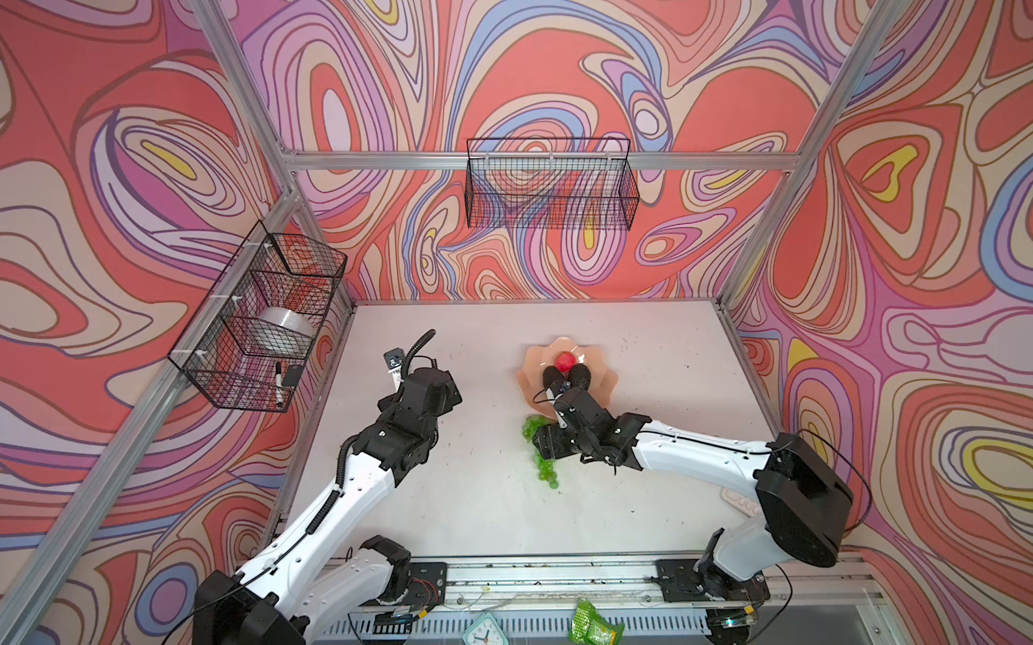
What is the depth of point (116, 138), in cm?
54.9
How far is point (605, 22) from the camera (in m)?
0.758
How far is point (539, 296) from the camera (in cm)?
127.9
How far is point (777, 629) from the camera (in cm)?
69.6
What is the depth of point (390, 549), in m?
0.667
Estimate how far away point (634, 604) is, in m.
0.734
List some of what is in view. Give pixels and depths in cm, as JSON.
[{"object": "green snack packet", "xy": [588, 626], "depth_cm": 70.1}, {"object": "silver tape roll", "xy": [284, 329], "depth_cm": 70.8}, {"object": "teal small clock", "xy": [486, 630], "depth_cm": 68.4}]
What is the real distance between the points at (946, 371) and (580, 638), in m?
0.743
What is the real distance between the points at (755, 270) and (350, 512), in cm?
118.1
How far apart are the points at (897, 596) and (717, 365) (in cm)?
56.6
